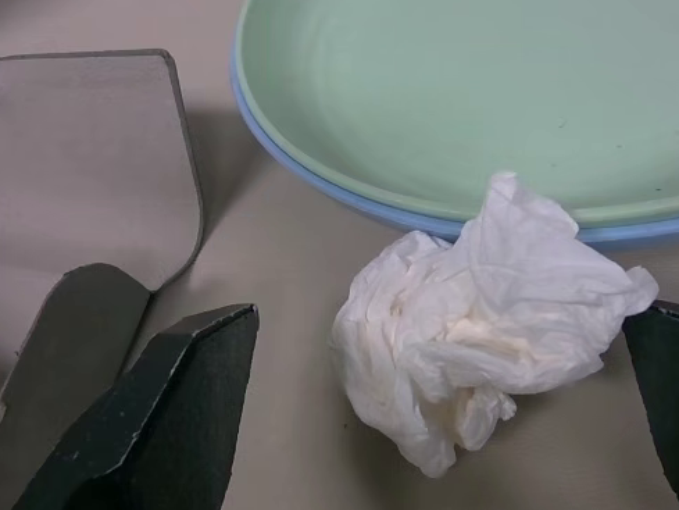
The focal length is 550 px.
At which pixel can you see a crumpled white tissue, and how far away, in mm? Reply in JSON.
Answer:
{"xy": [485, 310], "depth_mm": 89}

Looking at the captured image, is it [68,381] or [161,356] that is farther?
[68,381]

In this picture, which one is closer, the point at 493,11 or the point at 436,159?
the point at 436,159

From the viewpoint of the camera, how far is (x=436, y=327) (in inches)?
3.61

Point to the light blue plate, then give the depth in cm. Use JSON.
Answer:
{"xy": [351, 203], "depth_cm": 11.5}

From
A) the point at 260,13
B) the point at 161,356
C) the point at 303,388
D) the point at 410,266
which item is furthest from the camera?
the point at 260,13

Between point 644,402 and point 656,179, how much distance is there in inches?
2.22

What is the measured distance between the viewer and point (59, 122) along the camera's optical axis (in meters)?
0.156

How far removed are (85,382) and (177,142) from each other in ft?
0.205

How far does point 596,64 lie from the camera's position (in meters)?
0.150

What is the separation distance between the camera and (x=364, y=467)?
111 mm

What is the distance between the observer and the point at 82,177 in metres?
0.164

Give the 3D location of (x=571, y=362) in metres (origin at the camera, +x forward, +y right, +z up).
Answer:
(0.085, 0.037, -0.017)

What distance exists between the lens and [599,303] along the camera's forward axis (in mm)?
85

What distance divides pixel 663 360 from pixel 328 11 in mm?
152

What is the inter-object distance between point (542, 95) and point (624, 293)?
0.275 ft

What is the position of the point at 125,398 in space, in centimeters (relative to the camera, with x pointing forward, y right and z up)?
(6.7, -2.5, -1.7)

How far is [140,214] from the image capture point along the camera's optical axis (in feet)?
0.530

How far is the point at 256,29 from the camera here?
0.163m
